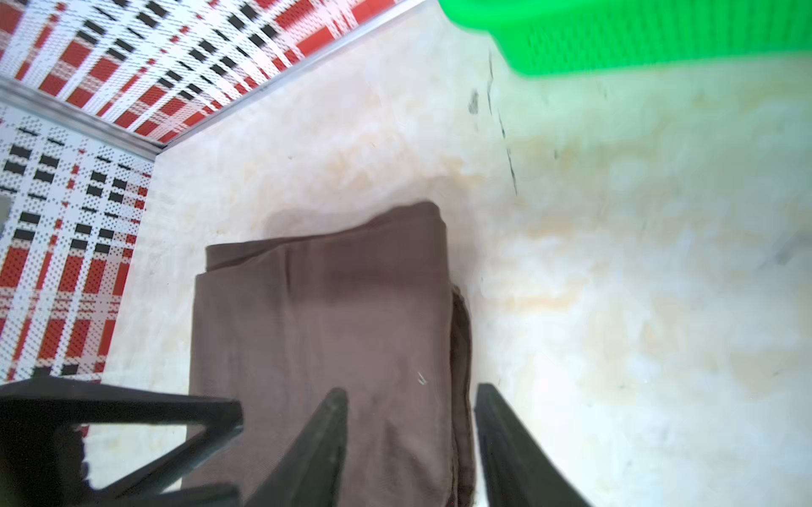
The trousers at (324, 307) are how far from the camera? 24.8 centimetres.
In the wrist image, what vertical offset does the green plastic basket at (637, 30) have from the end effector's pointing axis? Up by 12.3 centimetres.
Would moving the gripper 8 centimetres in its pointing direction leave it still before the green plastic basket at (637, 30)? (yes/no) Yes.
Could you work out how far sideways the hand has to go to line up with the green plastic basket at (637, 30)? Right by 13.9 centimetres.
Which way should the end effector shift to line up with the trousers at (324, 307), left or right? Left.
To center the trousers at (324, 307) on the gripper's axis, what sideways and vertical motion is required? Left by 7.3 centimetres; down by 6.4 centimetres.
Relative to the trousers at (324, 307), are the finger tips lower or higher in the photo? Lower.
